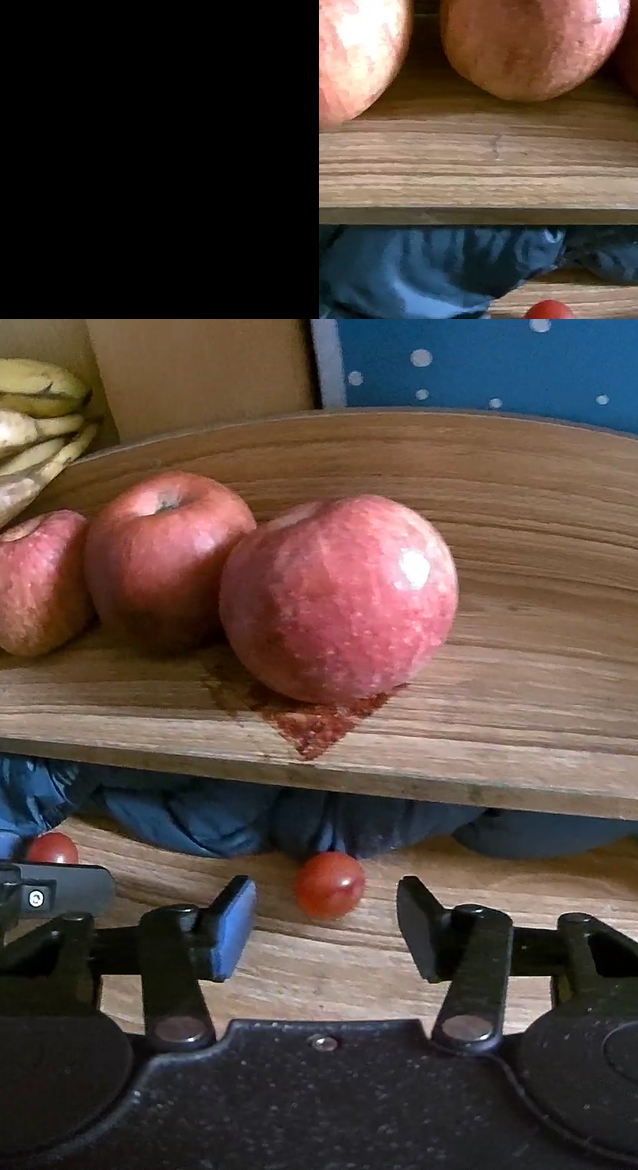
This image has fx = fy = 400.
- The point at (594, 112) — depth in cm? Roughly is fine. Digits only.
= 15
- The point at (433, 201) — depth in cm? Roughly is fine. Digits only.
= 12
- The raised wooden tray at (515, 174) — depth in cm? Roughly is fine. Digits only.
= 13
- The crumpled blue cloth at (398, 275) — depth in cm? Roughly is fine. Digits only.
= 14
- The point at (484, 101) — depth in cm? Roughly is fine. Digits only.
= 15
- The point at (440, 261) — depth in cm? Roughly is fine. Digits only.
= 14
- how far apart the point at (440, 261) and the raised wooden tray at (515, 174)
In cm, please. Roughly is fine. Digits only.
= 4
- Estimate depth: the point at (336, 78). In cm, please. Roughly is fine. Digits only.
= 11
